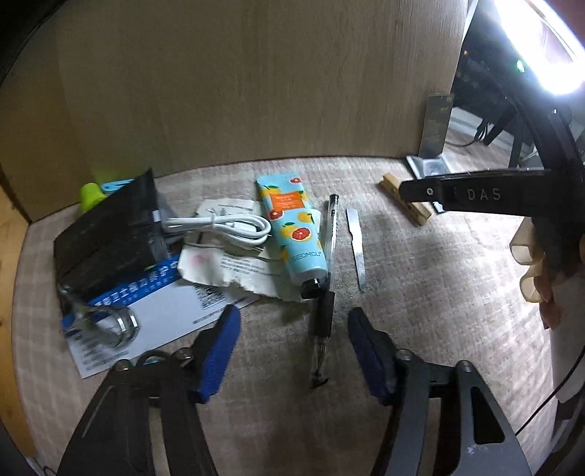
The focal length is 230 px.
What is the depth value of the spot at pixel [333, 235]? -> 18.0 centimetres from the camera.
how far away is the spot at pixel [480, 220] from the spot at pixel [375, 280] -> Somewhere around 18.5 centimetres.
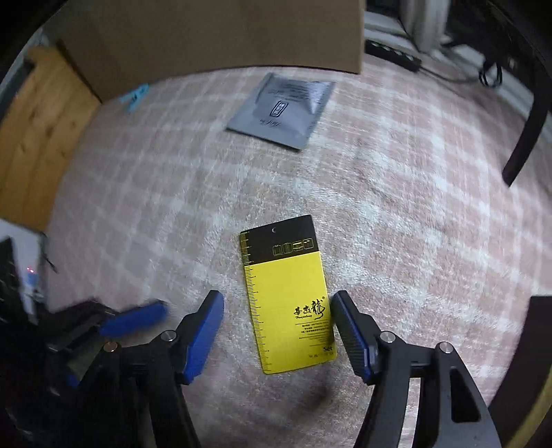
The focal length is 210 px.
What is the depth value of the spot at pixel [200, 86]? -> 20.2 centimetres from the camera.
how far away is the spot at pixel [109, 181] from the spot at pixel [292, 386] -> Somewhere around 30.7 centimetres.
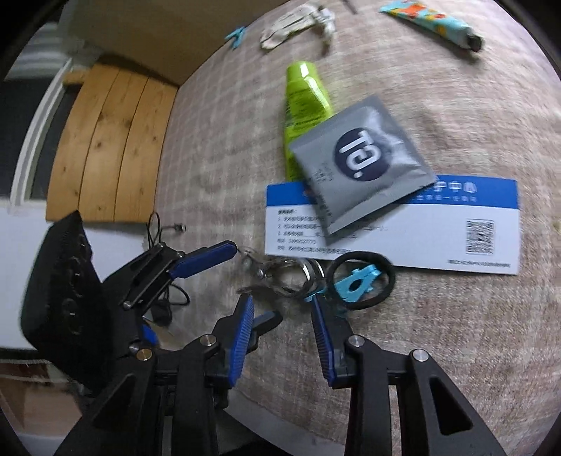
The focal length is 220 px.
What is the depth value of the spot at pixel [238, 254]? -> 21.3 centimetres from the camera.
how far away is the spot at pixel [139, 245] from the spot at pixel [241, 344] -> Somewhere around 48.8 centimetres.
